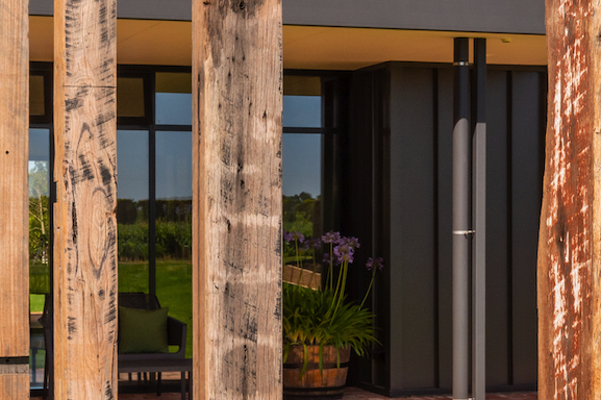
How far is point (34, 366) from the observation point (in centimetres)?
1049

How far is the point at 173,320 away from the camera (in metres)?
10.2

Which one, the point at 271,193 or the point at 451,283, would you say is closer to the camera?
the point at 271,193

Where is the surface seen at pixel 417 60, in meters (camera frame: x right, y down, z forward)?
(1.13, -1.34, 10.23)

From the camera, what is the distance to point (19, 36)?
16.8ft

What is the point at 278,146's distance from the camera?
2166 mm

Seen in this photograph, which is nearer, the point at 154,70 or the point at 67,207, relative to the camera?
the point at 67,207

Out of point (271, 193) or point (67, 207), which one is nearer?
point (271, 193)

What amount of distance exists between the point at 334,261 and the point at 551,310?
960 cm

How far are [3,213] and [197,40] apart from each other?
3229 millimetres

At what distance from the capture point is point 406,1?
7963 mm

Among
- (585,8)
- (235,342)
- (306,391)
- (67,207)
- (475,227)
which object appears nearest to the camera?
(585,8)

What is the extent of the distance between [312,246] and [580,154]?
973cm

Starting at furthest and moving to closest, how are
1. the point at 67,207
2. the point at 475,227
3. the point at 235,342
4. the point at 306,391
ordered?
the point at 306,391 → the point at 475,227 → the point at 67,207 → the point at 235,342

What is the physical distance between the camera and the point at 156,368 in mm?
9403

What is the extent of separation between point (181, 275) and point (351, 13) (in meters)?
4.00

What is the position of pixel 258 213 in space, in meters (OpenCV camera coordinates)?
(-0.08, 0.03, 2.14)

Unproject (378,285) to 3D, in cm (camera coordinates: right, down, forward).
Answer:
(78, 86, 1053)

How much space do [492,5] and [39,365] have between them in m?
5.66

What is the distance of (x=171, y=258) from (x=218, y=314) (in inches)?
348

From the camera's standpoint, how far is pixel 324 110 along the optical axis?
11178 mm

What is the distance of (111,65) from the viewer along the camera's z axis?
137 inches

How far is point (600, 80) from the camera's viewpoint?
4.07ft
